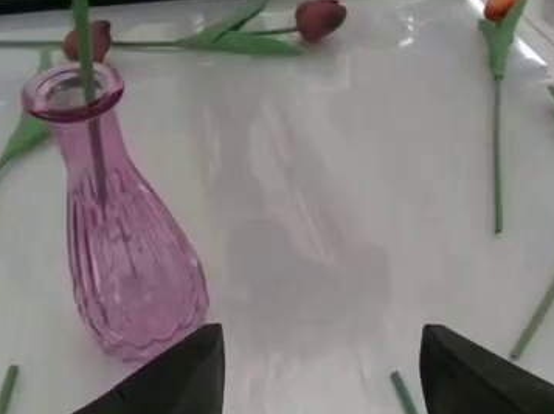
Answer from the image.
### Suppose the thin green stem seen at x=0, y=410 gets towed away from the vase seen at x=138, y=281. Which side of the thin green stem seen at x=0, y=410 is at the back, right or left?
right

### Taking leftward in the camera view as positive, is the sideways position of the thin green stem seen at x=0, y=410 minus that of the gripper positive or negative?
positive

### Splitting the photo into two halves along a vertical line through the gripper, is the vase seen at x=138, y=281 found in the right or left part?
left

